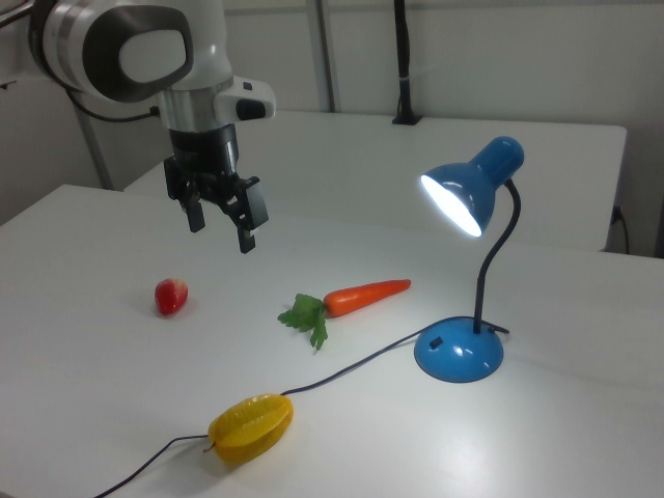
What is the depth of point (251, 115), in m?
0.71
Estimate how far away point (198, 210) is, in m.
0.83
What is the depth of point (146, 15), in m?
0.59
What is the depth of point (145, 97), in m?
0.62
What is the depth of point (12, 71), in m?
0.63
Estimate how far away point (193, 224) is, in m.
0.83
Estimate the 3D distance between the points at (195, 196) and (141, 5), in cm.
26.7
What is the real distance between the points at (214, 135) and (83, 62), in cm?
17.1
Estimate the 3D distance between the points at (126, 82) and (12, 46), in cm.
13.2
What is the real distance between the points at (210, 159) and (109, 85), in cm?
15.7
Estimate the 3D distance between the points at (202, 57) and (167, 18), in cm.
6.3
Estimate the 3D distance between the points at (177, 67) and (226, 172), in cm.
15.2
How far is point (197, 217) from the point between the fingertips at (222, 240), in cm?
4.8
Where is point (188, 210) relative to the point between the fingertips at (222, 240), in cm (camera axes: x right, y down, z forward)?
-4.4, -3.9, -0.2
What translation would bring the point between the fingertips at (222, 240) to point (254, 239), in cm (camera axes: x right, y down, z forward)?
4.7, -0.1, -3.7
